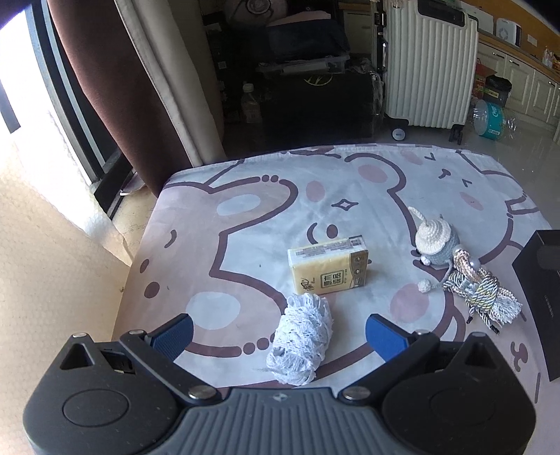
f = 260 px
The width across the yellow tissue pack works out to 7 cm.
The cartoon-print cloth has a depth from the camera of 35 cm.
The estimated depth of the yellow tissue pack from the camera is 23 cm.
